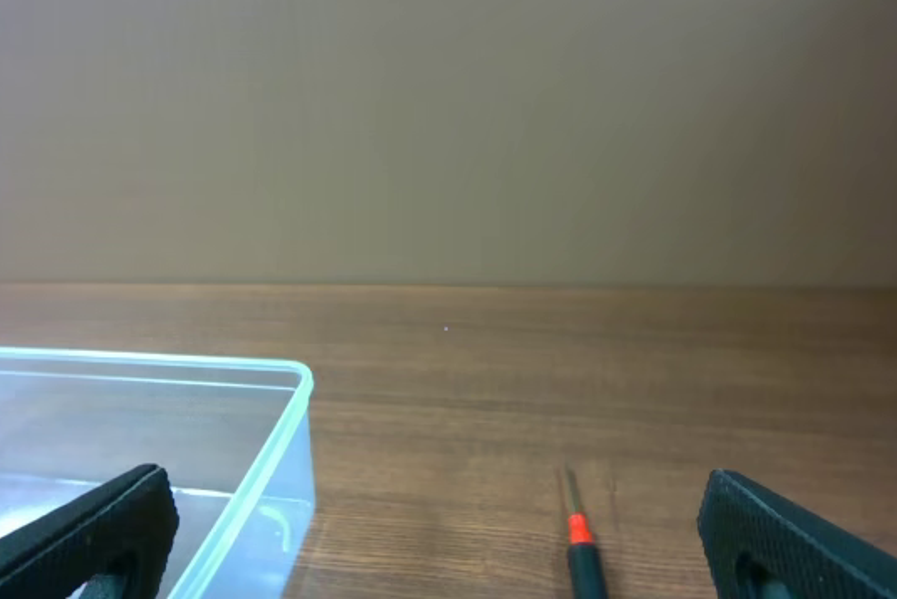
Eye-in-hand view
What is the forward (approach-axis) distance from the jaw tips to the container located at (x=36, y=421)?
22.2 centimetres.
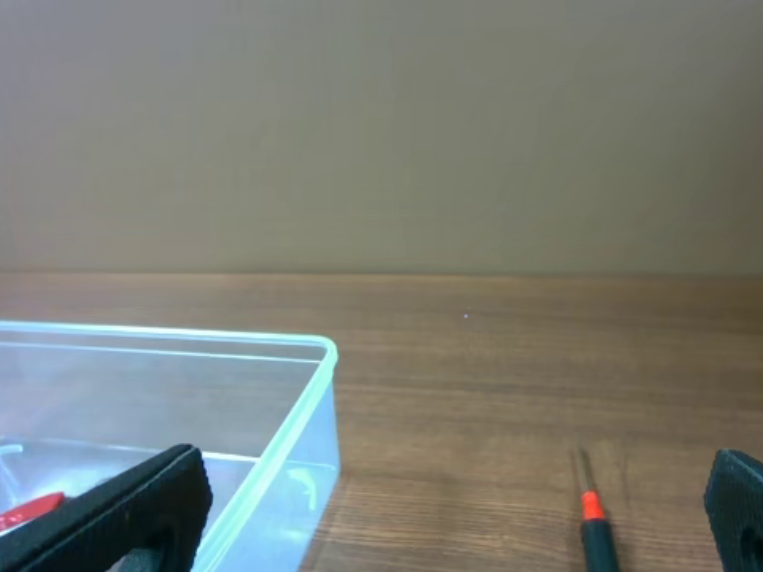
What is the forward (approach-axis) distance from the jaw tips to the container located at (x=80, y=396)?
22.2 centimetres.
